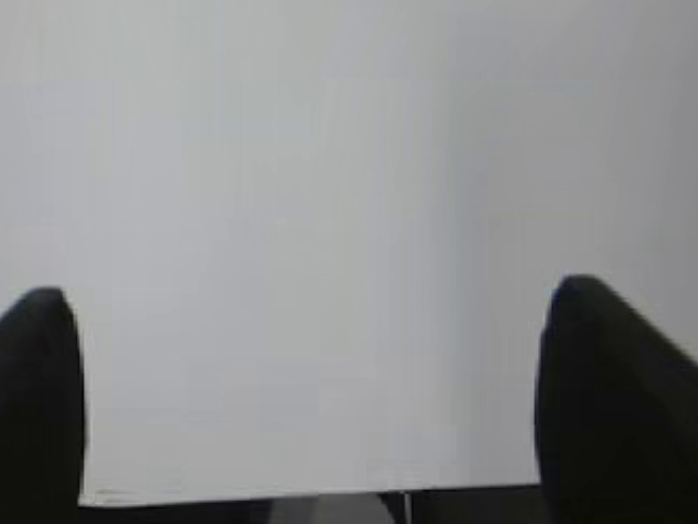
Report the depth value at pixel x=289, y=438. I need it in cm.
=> 28.9 cm
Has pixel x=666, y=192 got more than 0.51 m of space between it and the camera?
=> No
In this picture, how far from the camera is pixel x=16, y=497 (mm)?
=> 100 mm
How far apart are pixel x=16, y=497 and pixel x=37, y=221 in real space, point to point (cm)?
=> 19.2 cm
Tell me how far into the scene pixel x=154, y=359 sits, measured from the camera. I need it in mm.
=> 287 mm
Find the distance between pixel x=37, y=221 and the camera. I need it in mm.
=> 282 mm
